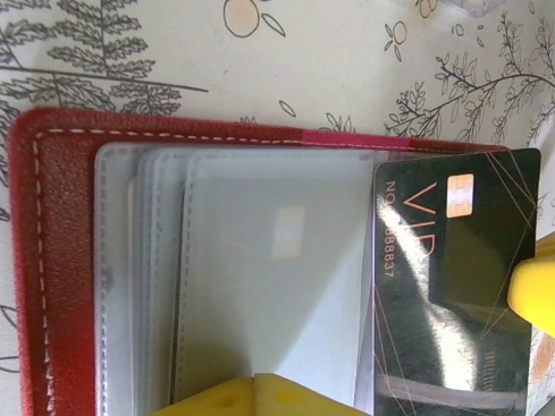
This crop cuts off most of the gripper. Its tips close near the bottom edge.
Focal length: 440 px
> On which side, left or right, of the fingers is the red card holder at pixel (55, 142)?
left
